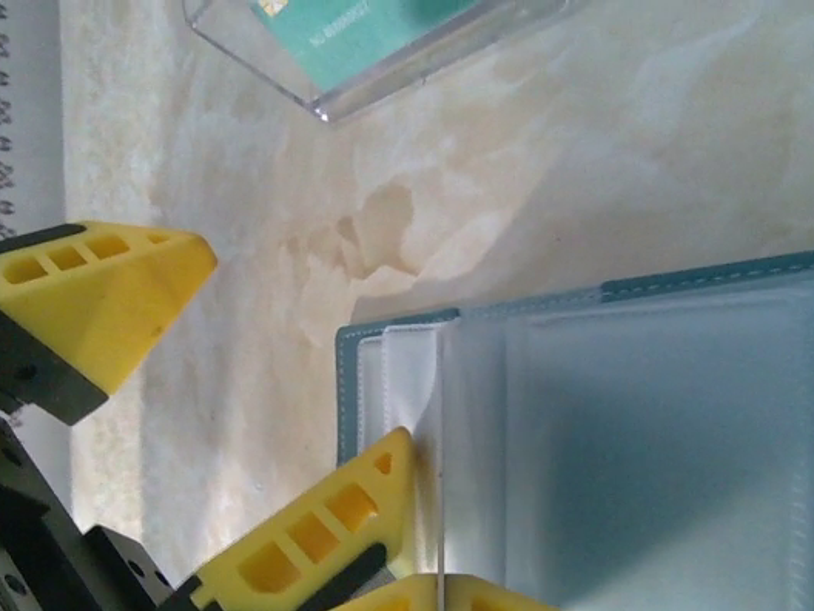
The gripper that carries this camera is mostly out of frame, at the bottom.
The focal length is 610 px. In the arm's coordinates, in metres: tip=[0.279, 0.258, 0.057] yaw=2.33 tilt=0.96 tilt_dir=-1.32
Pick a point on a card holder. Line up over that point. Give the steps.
Card holder: at (668, 494)
Where the gripper would land: (596, 552)
Error right in the picture ≈ 0.015 m
Error up in the picture ≈ 0.015 m
Picture right, in the arm's axes = (cos(yaw), sin(yaw)) = (cos(2.33), sin(2.33)) = (-0.688, 0.725)
Picture up, in the arm's axes = (-sin(yaw), cos(yaw)) = (-0.725, -0.688)
Move = error right × picture right + error up × picture up = 0.015 × (-0.688, 0.725) + 0.015 × (-0.725, -0.688) = (-0.021, 0.001) m
New position = tip + move = (0.279, 0.258) + (-0.021, 0.001) = (0.258, 0.259) m
Length of the move = √((-0.021)² + 0.001²) = 0.021 m
Lined up to begin with (within 0.02 m)? 0.021 ≥ 0.02, so no
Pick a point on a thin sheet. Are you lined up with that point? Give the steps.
Thin sheet: at (446, 494)
Where the gripper would land: (596, 552)
Error right in the picture ≈ -0.045 m
Error up in the picture ≈ 0.004 m
Picture right, in the arm's axes = (cos(yaw), sin(yaw)) = (cos(2.33), sin(2.33)) = (-0.688, 0.725)
Picture up, in the arm's axes = (-sin(yaw), cos(yaw)) = (-0.725, -0.688)
Move = error right × picture right + error up × picture up = -0.045 × (-0.688, 0.725) + 0.004 × (-0.725, -0.688) = (0.028, -0.035) m
New position = tip + move = (0.279, 0.258) + (0.028, -0.035) = (0.307, 0.223) m
Length of the move = √(0.028² + (-0.035)²) = 0.045 m
Lined up (within 0.02 m)? 0.045 ≥ 0.02, so no
